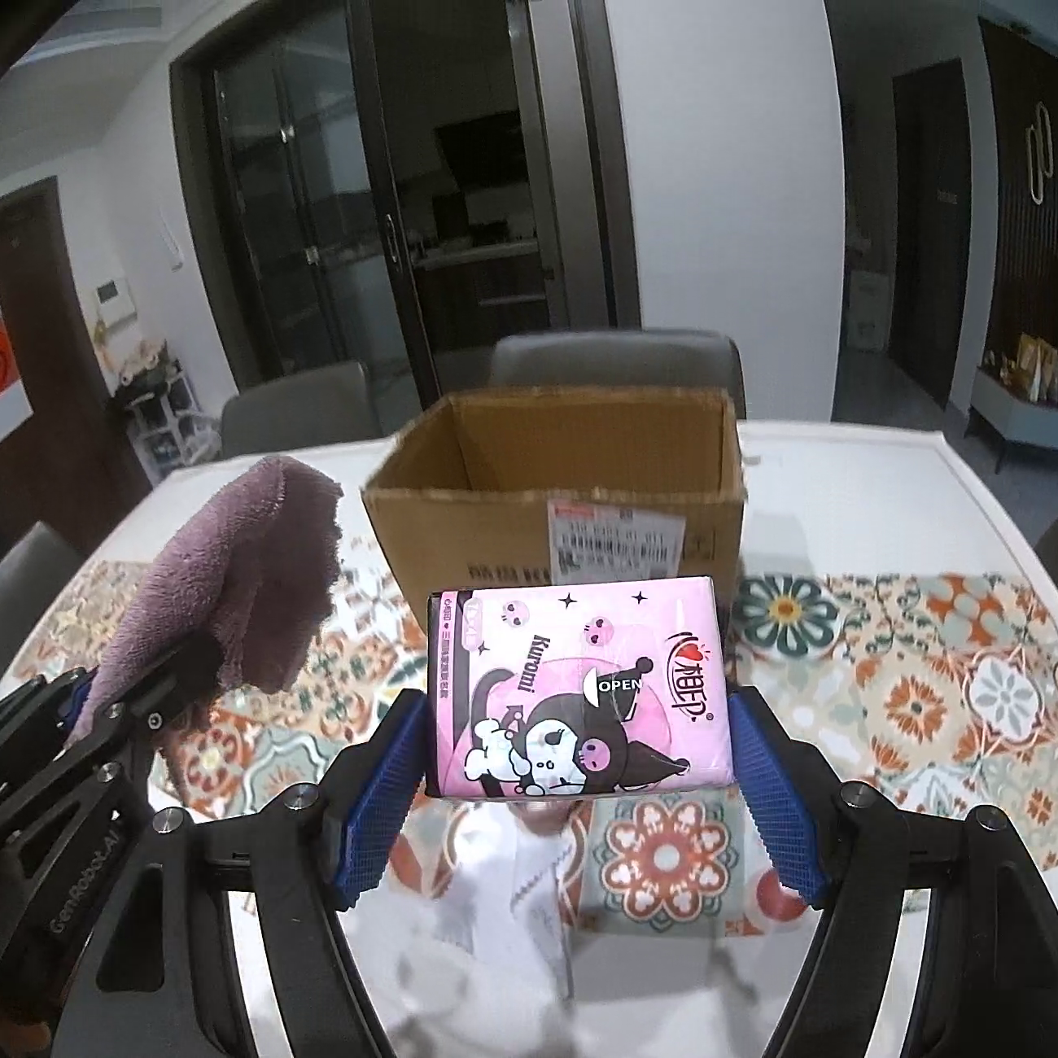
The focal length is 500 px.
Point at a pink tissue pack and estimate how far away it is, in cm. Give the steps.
Location: (578, 692)
Edges: (428, 699), (724, 682)
Apparent size = √((724 - 428)² + (699 - 682)²) = 296 px
Actual size ≈ 7.0 cm
Distance = focal length × actual size / apparent size = 500 × 7.0 / 296 = 11.8 cm
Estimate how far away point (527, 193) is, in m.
2.710
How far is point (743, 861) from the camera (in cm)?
23.7
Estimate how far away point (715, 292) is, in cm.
120.2
